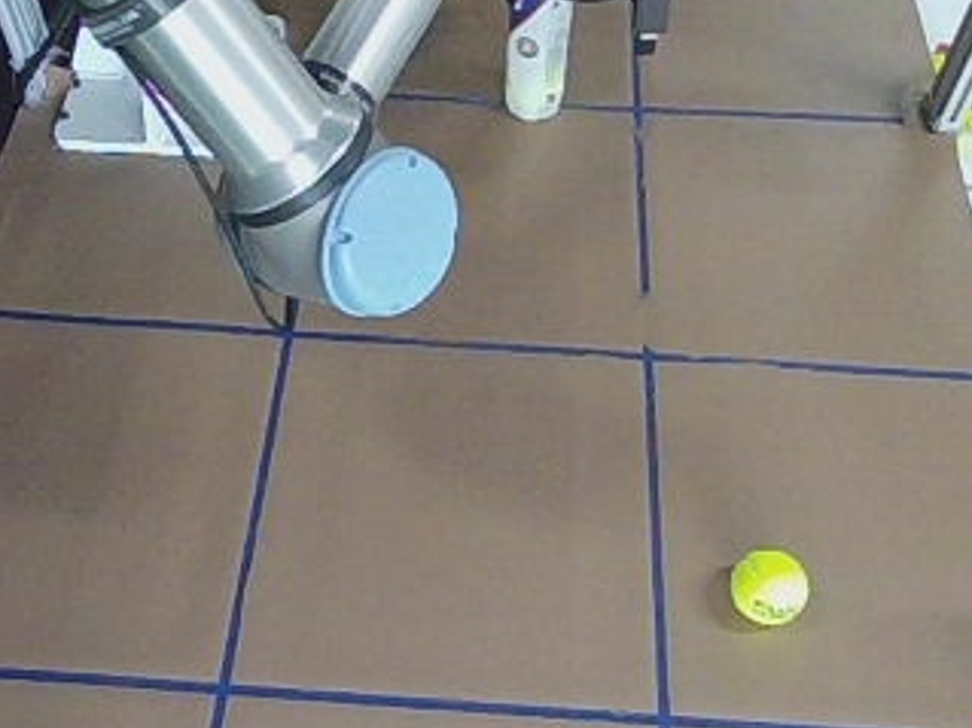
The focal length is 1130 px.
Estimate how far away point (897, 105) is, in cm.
146.3
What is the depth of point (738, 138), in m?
1.44
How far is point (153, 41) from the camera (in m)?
0.68
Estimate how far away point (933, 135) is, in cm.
142.7
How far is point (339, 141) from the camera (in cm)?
73.8
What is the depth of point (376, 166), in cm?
74.1
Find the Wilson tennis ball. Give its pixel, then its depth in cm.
(769, 586), 102.0 cm
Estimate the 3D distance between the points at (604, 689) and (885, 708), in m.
0.25
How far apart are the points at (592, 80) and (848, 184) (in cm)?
35.5
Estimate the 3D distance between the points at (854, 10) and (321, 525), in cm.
107.0
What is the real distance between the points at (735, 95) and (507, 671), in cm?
84.3
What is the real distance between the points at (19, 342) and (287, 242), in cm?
60.0
